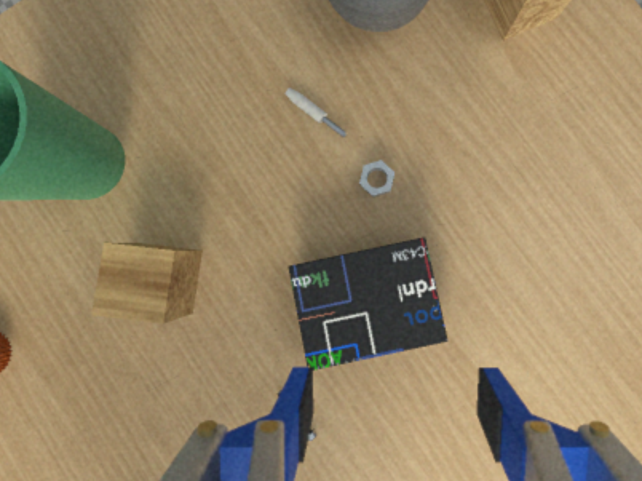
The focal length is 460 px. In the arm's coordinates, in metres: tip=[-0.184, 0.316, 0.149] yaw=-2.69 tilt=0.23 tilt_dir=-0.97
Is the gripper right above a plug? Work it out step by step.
Plug: pixel (313, 111)
Spot straight below the gripper: (391, 335)
Gap right in the picture: about -0.048 m
Gap up in the picture: about 0.130 m
Picture right, in the arm's axes = (cos(yaw), sin(yaw)) = (cos(-2.69), sin(-2.69)) = (-0.900, -0.436)
Picture up, in the arm's axes = (-sin(yaw), cos(yaw)) = (0.436, -0.900)
Move = gap right * picture right + gap up * picture up = -0.048 * (-0.900, -0.436) + 0.130 * (0.436, -0.900) = (0.100, -0.096) m
New position = tip + move = (-0.184, 0.316) + (0.100, -0.096) = (-0.084, 0.220) m
Length of the move = sqrt(0.100^2 + (-0.096)^2) = 0.139 m
Lined up (within 0.02 m)? 0.139 >= 0.02, so no
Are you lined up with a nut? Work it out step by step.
Nut: pixel (377, 168)
Spot straight below the gripper: (391, 335)
Gap right in the picture: about -0.008 m
Gap up in the picture: about 0.095 m
Picture right, in the arm's axes = (cos(yaw), sin(yaw)) = (cos(-2.69), sin(-2.69)) = (-0.900, -0.436)
Picture up, in the arm's axes = (-sin(yaw), cos(yaw)) = (0.436, -0.900)
Move = gap right * picture right + gap up * picture up = -0.008 * (-0.900, -0.436) + 0.095 * (0.436, -0.900) = (0.049, -0.082) m
New position = tip + move = (-0.184, 0.316) + (0.049, -0.082) = (-0.135, 0.234) m
Length of the move = sqrt(0.049^2 + (-0.082)^2) = 0.096 m
Lined up (within 0.02 m)? 0.096 >= 0.02, so no
